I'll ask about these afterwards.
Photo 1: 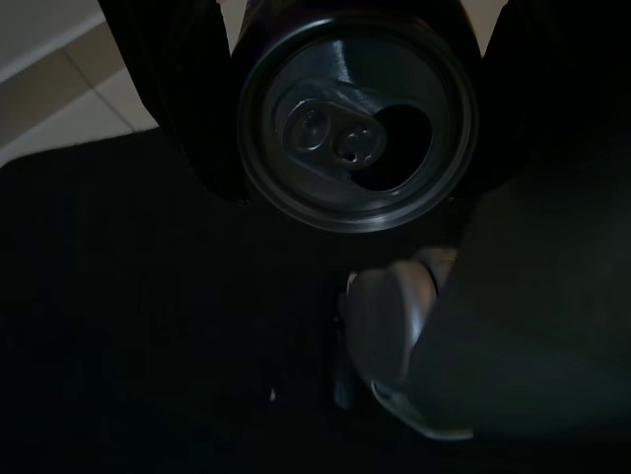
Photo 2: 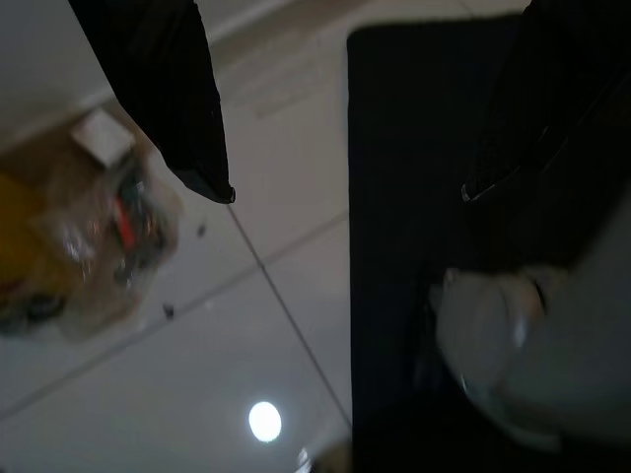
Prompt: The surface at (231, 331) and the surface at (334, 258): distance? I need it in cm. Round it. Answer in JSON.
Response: {"estimate_cm": 19}

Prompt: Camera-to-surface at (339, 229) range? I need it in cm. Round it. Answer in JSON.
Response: {"estimate_cm": 62}

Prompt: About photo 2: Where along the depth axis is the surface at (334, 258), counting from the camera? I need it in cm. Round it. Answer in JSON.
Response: {"estimate_cm": 61}

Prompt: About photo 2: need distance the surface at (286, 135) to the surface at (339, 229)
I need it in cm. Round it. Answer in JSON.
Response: {"estimate_cm": 20}

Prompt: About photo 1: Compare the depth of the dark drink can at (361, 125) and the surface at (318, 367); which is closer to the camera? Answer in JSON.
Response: {"estimate": "dark drink can at (361, 125)"}

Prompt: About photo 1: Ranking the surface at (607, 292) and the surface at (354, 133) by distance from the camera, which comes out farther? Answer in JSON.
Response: {"estimate": "surface at (607, 292)"}

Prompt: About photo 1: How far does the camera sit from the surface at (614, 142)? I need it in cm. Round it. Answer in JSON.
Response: {"estimate_cm": 9}

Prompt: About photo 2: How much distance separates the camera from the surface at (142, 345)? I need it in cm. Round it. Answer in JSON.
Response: {"estimate_cm": 60}

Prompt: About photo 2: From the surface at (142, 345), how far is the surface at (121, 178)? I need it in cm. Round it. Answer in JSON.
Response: {"estimate_cm": 27}

